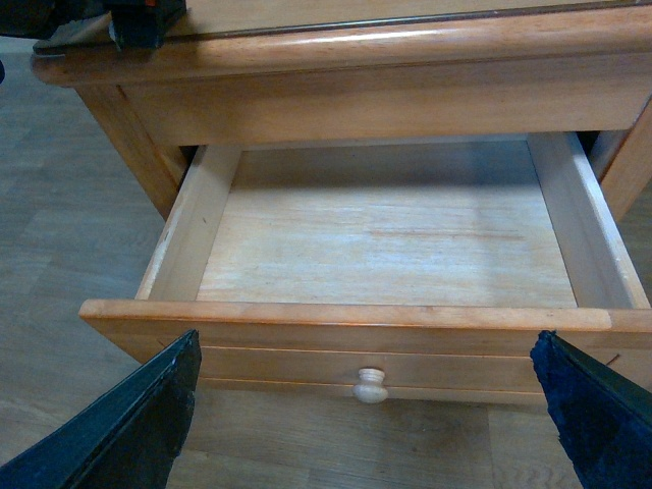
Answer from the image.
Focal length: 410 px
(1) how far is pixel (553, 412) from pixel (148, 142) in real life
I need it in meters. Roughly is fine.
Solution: 0.35 meters
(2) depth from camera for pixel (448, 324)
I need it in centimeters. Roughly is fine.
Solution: 22 centimeters
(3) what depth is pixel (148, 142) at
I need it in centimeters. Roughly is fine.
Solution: 35 centimeters
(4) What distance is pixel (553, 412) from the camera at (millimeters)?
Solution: 90 millimeters
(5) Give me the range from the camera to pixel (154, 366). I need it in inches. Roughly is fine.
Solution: 3 inches
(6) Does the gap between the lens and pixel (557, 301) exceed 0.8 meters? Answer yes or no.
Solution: No
